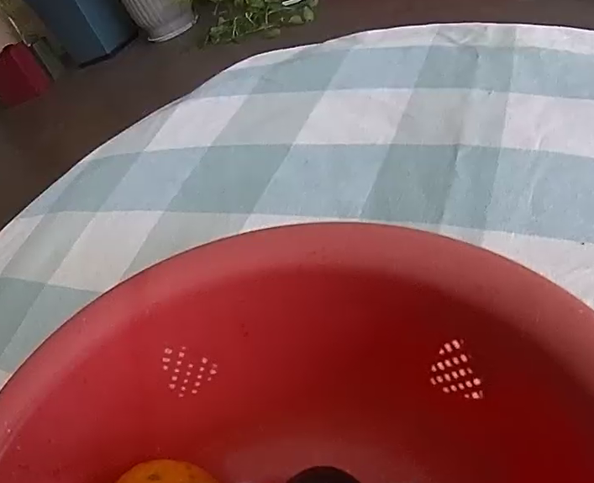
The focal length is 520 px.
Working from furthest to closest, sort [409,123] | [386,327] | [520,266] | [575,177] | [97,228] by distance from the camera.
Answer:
[97,228], [409,123], [575,177], [386,327], [520,266]

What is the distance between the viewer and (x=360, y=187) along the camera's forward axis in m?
0.235

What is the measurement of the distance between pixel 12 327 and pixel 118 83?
1.922m

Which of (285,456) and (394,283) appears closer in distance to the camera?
(394,283)

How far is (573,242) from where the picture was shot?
0.584 feet

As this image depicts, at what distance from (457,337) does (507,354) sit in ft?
0.047

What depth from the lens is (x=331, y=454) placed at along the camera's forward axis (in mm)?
143

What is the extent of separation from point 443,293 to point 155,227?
180mm

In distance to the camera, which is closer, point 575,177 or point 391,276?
point 391,276

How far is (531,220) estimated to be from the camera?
0.191 metres

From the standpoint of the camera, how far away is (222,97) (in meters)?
0.343

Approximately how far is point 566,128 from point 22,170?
76.87 inches

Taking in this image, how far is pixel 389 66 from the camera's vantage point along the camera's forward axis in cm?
30.8

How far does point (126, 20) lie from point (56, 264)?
7.706 feet

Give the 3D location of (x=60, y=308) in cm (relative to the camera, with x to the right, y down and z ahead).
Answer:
(-12.1, 2.9, 24.3)

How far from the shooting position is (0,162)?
1.956 metres

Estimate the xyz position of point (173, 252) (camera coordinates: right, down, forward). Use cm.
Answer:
(-5.9, 0.4, 24.2)

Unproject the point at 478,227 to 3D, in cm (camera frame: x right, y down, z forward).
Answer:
(7.1, -0.8, 19.7)

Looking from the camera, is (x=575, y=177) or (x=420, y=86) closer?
(x=575, y=177)

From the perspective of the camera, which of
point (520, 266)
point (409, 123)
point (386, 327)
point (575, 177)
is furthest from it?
point (409, 123)

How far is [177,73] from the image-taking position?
1.771 metres

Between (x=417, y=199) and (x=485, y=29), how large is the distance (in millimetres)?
178

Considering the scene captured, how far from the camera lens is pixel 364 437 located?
14.1 centimetres
